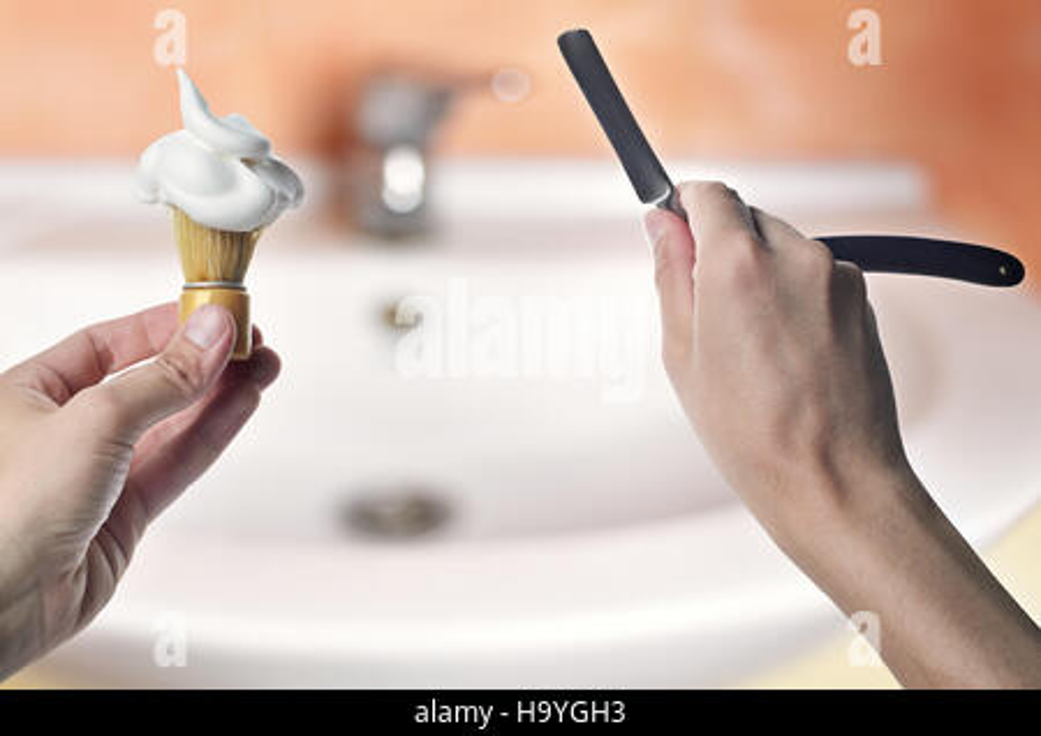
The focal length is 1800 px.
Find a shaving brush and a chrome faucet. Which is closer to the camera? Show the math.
Shaving brush: at (216, 202), depth ≈ 81.9 cm
Chrome faucet: at (394, 153), depth ≈ 134.1 cm
Compare the depths: 81.9 < 134.1
Closer: shaving brush
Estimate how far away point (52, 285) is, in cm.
127.7
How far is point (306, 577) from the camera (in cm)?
84.4
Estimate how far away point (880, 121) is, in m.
1.412
